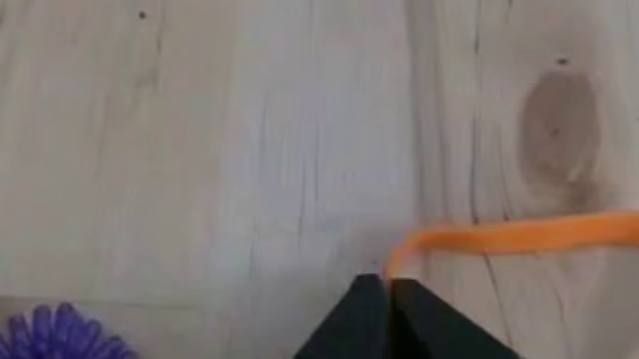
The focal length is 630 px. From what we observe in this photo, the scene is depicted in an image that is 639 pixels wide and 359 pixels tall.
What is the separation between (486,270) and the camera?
10.9 cm

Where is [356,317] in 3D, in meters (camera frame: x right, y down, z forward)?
(0.005, 0.019, 0.087)

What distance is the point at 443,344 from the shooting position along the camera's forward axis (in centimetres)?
7.8

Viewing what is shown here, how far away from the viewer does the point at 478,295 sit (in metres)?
0.107

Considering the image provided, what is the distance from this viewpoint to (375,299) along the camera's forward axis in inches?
3.61

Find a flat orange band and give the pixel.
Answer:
(583, 241)

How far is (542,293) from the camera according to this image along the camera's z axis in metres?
0.107

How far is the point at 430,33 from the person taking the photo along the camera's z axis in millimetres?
119

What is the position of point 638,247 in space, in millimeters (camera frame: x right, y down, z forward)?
(56, 12, 108)

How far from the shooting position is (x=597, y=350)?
10.3 centimetres

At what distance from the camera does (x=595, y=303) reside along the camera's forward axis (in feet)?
0.345
